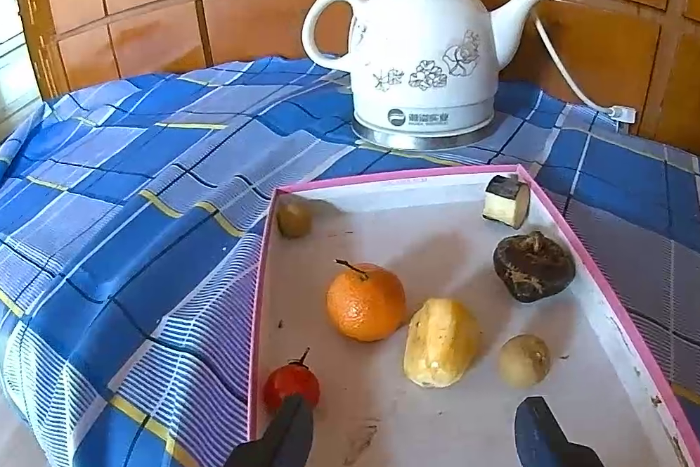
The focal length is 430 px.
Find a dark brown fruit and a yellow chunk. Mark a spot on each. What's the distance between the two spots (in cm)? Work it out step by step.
Dark brown fruit: pixel (534, 267), depth ≈ 24.3 cm
Yellow chunk: pixel (444, 337), depth ≈ 20.0 cm
Gap in the image plane ≈ 6.6 cm
Depth gap = 24.3 - 20.0 = 4.3 cm
Distance = √(gap in the image plane² + depth gap²) = √(6.6² + 4.3²) = 7.9 cm
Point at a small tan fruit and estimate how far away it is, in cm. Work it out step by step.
Position in the image: (522, 359)
Edge pixels: (524, 334), (524, 387)
Size in pixels = 387 - 334 = 53 px
True size ≈ 2.6 cm
Depth = focal length × true size / size in pixels = 430 × 2.6 / 53 = 21.1 cm
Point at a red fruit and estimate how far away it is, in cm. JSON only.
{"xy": [292, 378], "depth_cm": 18.9}
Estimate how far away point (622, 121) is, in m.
0.452
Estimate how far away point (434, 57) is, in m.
0.338
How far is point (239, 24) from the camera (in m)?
0.611
